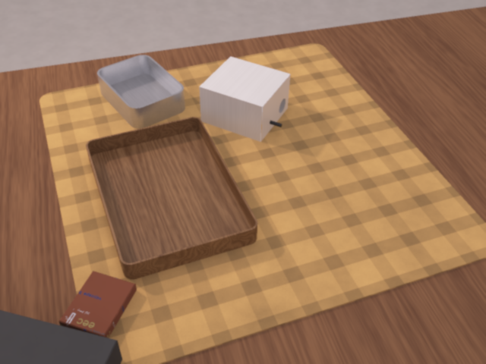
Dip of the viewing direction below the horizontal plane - 44 degrees
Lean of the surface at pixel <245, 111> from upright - 0 degrees
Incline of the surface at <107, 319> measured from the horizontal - 1 degree
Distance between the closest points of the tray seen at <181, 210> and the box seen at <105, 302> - 0.3 inches
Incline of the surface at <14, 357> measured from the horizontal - 0 degrees
